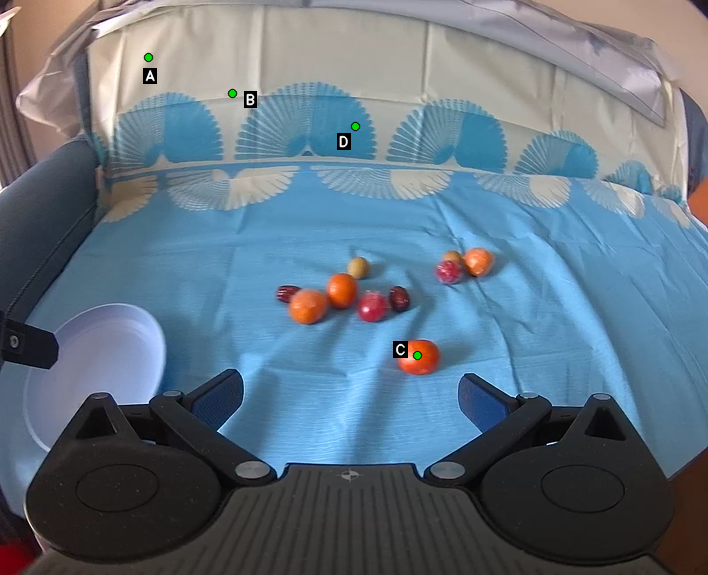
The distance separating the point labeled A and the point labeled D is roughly 44cm.
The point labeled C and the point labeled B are 55cm apart.
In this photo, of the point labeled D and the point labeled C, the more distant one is the point labeled D.
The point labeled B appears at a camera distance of 49cm.
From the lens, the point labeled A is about 42cm away.
